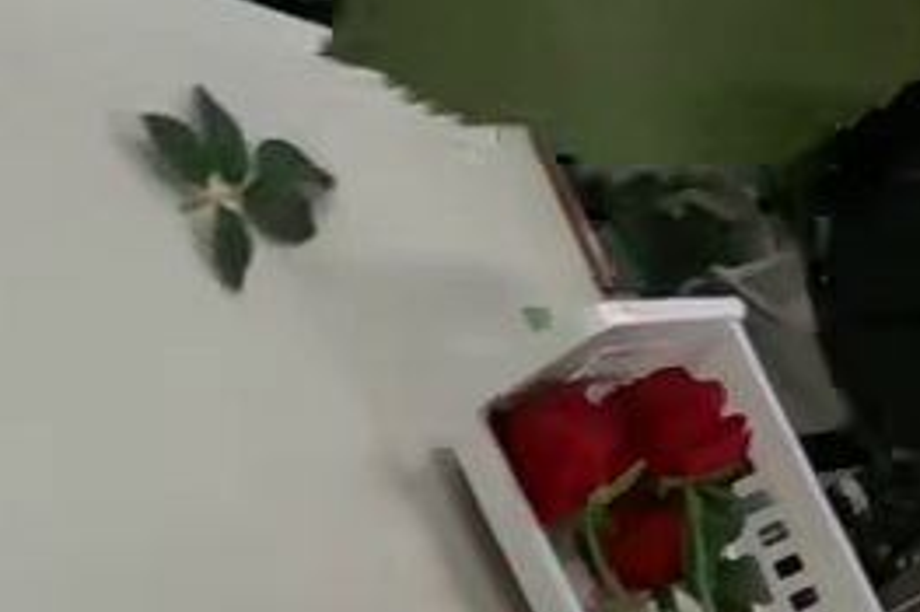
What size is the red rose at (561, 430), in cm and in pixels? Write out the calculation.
Physical size ~ 6.2 cm
Edge pixels: (543, 394), (593, 494)
Size in the image = sqrt((593 - 543)**2 + (494 - 394)**2) = 112 px
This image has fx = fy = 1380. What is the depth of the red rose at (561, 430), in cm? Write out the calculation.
Distance = focal length * physical size / size in the image = 1380 * 6.2 / 112 = 76.4 cm
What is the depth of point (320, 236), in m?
0.747
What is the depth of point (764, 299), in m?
2.118
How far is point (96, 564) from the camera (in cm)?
51.2
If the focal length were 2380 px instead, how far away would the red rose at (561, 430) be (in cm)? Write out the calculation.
Distance = focal length * physical size / size in the image = 2380 * 6.2 / 112 = 131.8 cm
